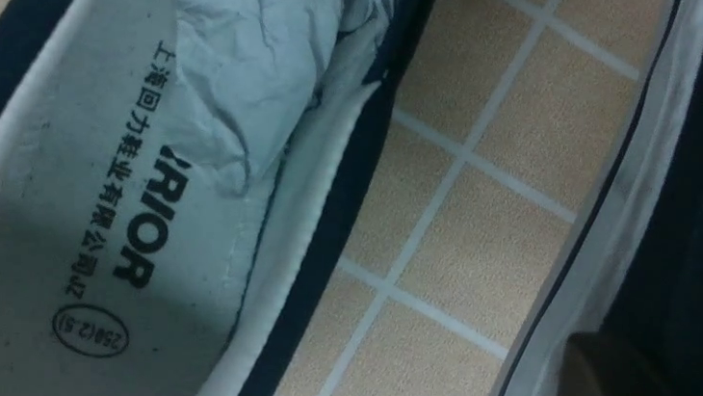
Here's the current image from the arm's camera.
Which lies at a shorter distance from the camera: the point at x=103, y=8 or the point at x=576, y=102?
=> the point at x=103, y=8
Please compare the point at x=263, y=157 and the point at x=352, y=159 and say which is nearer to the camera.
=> the point at x=352, y=159
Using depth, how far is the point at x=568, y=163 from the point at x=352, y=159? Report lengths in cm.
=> 9 centimeters
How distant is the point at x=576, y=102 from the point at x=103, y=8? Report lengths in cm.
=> 12 centimeters
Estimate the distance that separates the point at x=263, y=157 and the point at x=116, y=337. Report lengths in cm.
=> 5 centimeters
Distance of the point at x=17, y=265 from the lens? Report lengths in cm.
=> 18 centimeters
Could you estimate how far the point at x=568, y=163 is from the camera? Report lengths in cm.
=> 23 centimeters
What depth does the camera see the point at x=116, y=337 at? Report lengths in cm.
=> 19 centimeters
